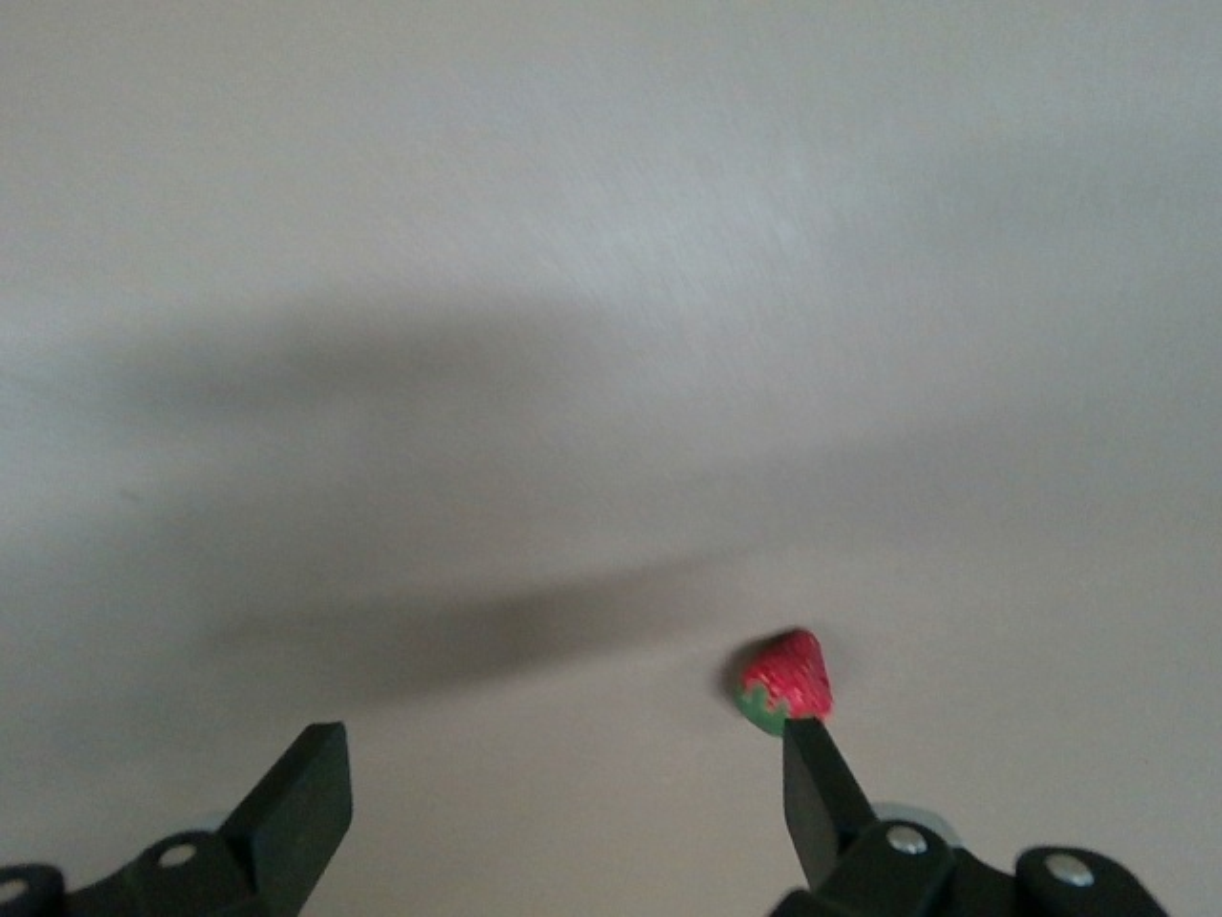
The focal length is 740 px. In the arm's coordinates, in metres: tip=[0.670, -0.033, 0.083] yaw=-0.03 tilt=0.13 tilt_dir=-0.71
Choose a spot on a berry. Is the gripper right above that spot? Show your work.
Berry: at (789, 681)
Spot straight below the gripper: (555, 586)
Offset right in the image ≈ 0.078 m
Offset up in the image ≈ -0.034 m
Image right, in the arm's axes = (cos(yaw), sin(yaw)) = (cos(-0.03), sin(-0.03)) = (1.000, -0.030)
Image up, in the arm's axes = (-sin(yaw), cos(yaw)) = (0.030, 1.000)
Move = offset right * image right + offset up * image up = 0.078 * (1.000, -0.030) + (-0.034) * (0.030, 1.000) = (0.077, -0.036) m
New position = tip + move = (0.670, -0.033) + (0.077, -0.036) = (0.747, -0.069) m
Distance to move = sqrt(0.077^2 + (-0.036)^2) = 0.085 m
Lined up (within 0.02 m)? 0.085 >= 0.02, so no
